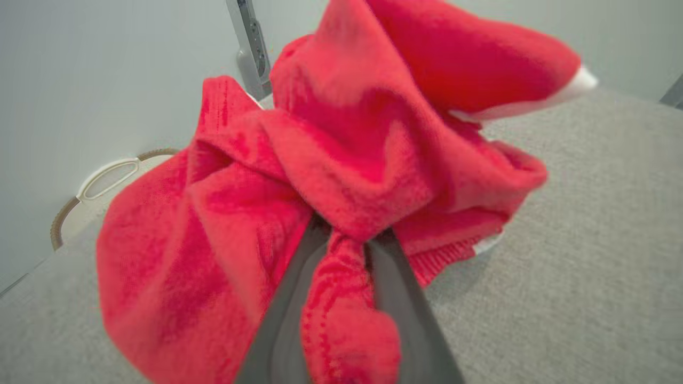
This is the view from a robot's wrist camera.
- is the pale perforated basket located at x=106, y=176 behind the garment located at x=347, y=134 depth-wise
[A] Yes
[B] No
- [A] Yes
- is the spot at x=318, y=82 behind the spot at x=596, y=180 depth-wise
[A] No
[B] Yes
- [A] No
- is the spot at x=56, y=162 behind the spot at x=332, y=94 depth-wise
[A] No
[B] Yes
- [B] Yes
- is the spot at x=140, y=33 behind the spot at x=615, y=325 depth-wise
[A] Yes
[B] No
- [A] Yes
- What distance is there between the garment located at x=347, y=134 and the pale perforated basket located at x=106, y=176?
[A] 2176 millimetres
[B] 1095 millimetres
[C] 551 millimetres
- [C] 551 millimetres
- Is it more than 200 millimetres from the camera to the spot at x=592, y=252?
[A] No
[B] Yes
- [A] No
